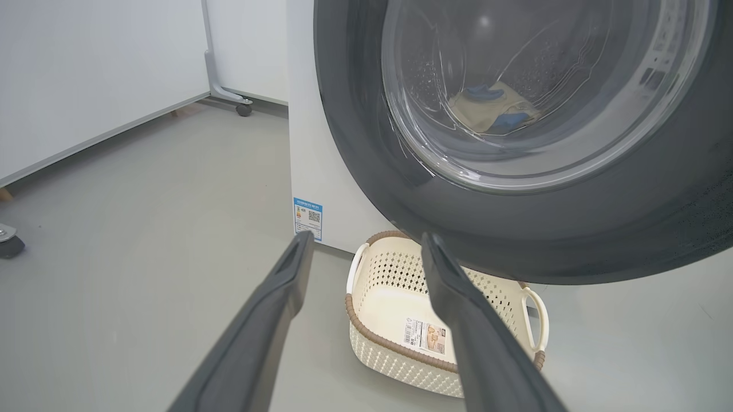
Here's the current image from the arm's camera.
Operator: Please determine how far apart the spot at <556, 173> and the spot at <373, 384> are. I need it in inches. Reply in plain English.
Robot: A string stretched from the spot at <556, 173> to the spot at <373, 384> would measure 16.8 in.
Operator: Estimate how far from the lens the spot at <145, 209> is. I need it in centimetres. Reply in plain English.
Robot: Measured from the camera, the spot at <145, 209> is 69.8 cm away.
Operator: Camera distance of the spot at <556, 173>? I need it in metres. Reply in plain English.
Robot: Along the camera's viewing axis, the spot at <556, 173> is 0.381 m out.
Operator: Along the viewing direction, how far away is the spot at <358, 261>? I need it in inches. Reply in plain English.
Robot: From the viewpoint of this photo, the spot at <358, 261> is 17.4 in away.
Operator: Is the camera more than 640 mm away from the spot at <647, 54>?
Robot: No.
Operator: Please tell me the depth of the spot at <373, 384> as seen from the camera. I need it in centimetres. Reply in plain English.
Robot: The spot at <373, 384> has a depth from the camera of 44.8 cm.
